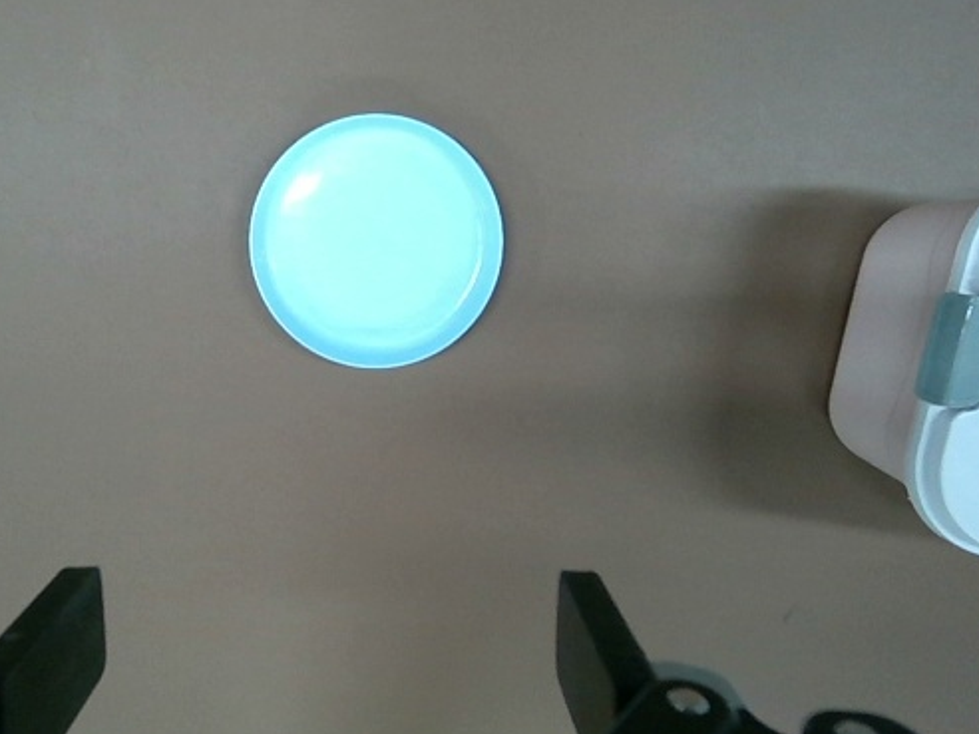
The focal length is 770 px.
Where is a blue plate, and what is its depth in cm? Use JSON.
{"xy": [377, 241], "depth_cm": 57.9}
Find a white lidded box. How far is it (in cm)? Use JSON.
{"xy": [948, 394], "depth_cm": 43.8}
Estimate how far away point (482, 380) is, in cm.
59.8
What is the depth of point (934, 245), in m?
0.486
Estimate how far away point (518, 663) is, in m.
0.629
